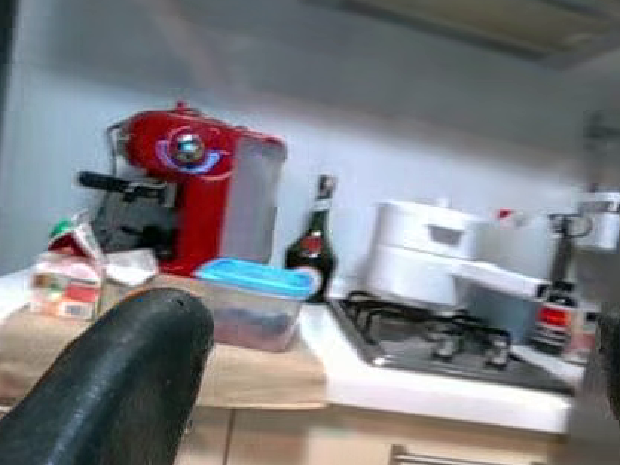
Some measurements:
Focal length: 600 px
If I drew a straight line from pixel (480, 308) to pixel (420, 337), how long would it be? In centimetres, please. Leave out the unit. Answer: 23.8
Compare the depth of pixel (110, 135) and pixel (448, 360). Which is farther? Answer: pixel (110, 135)
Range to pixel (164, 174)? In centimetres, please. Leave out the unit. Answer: 95.8
